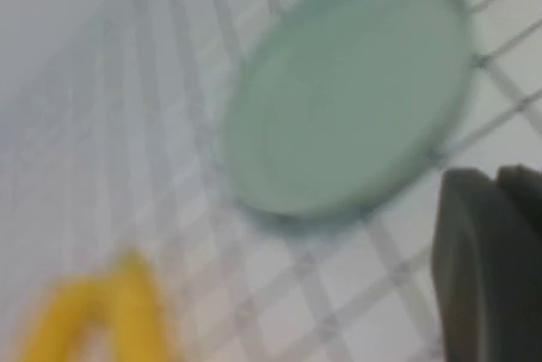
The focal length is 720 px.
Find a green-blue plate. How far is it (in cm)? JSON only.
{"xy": [352, 89], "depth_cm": 44.4}
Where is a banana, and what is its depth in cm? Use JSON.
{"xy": [96, 314], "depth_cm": 49.6}
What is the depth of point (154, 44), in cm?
69.0
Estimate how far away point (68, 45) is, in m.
0.828
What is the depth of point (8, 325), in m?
0.604
